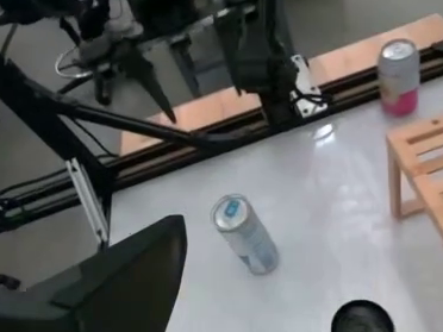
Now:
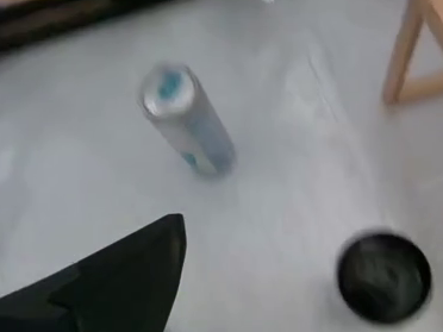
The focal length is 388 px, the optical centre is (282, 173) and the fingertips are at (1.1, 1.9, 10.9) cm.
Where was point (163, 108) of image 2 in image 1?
[227, 224]
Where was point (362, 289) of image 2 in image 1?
out of view
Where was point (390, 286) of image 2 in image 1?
out of view
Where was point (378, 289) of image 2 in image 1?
out of view
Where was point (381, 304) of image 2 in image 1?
out of view
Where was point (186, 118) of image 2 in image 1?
[242, 229]
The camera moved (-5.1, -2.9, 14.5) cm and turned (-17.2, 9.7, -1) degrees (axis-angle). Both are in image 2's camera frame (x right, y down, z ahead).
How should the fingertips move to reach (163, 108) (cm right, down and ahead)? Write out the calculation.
Same point in image 1: (227, 224)
Lens distortion: small
Without the rotation = (227, 224) rotated by (17.2, -9.7, 1) degrees = (157, 104)
Parallax in x = 157 − 163 = -6 px, too small to triangulate
Depth ≈ 30.5 cm
Right of the camera = (x − centre x) × depth / focal length = (163 − 282) × 30.5 / 388 = -9.4 cm
Down from the camera = (y − centre y) × depth / focal length = (108 − 173) × 30.5 / 388 = -5.1 cm
From the fingertips = (right, down, depth) − fingertips = (-9.4, -5.1, 30.5) − (1.1, 1.9, 10.9) = (-10.5, -7.0, 19.6) cm
Between the fingers? no
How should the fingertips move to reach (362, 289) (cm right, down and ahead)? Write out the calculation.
Same point in image 1: out of view, so can't triangulate
Depth ≈ 22.3 cm
Right of the camera = (x − centre x) × depth / focal length = (362 − 282) × 22.3 / 388 = 4.6 cm
Down from the camera = (y − centre y) × depth / focal length = (289 − 173) × 22.3 / 388 = 6.7 cm
From the fingertips = (right, down, depth) − fingertips = (4.6, 6.7, 22.3) − (1.1, 1.9, 10.9) = (3.5, 4.8, 11.4) cm
Between the fingers? no
